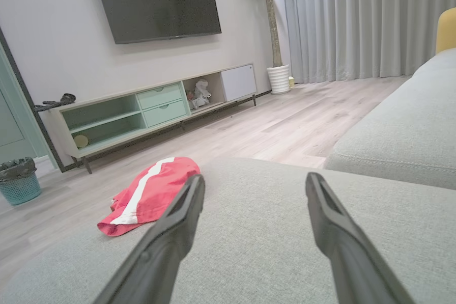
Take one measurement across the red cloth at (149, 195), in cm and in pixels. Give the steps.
Actual span ~ 20.5 cm
Opposite edges: (107, 235), (189, 158)
Span in the image = sqrt((189 - 107)**2 + (235 - 158)**2) = 112 px
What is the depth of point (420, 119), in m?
0.603
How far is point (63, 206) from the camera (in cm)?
139.5
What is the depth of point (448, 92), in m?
0.764
